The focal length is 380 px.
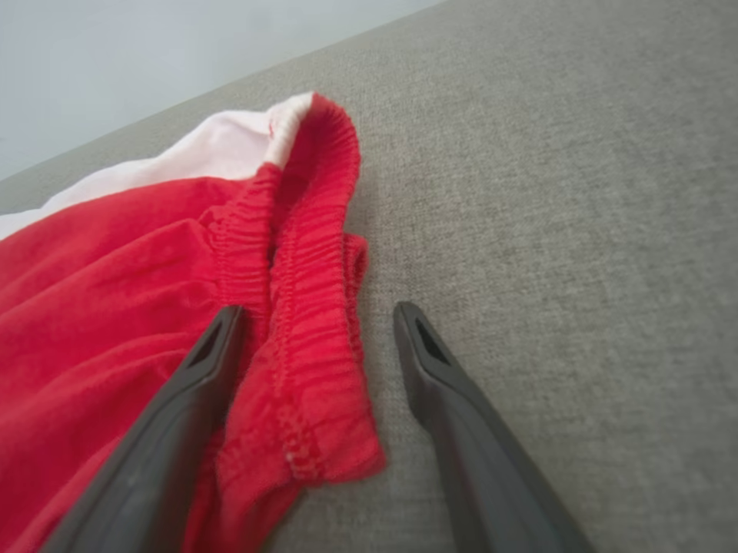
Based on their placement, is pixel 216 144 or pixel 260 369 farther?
pixel 216 144

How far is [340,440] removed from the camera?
74 millimetres

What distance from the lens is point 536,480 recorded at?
0.061 metres

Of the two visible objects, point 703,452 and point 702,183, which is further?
point 702,183

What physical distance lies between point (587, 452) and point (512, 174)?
3.02 inches

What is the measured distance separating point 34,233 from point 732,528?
8.13 inches

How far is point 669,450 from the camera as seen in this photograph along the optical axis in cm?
6.6

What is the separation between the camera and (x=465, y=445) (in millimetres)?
67

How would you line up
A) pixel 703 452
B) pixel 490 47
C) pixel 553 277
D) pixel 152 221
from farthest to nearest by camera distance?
pixel 490 47 > pixel 152 221 > pixel 553 277 > pixel 703 452

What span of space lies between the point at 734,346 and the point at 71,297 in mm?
160

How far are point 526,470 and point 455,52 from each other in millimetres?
171

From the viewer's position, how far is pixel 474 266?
98 millimetres

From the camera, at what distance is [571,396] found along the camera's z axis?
7.5 centimetres

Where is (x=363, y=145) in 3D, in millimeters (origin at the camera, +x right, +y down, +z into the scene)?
(-3, -49, 145)

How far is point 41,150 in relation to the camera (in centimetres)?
49.3

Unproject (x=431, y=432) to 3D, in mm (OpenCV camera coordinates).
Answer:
(13, 32, 76)

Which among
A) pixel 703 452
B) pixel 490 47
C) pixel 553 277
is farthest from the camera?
pixel 490 47

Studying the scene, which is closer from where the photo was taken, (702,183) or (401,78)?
(702,183)

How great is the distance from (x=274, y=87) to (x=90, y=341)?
0.589 ft

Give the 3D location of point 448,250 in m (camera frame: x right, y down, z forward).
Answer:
(0.021, -0.007, 0.103)

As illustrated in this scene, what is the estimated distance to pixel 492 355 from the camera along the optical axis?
0.083 meters

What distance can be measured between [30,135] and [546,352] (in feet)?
2.220

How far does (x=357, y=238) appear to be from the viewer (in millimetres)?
106
